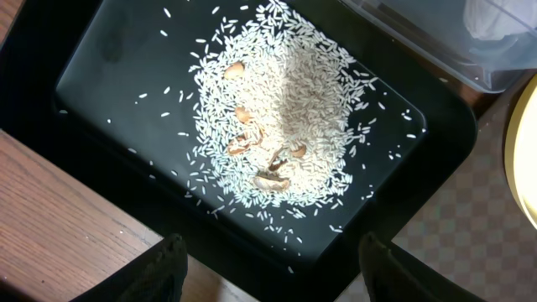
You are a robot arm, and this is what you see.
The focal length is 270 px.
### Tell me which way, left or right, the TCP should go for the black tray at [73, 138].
Left.

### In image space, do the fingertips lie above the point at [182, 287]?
Yes.

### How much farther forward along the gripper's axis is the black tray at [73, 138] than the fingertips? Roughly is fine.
0.12 m.

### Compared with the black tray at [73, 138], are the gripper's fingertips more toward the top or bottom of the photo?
Bottom.

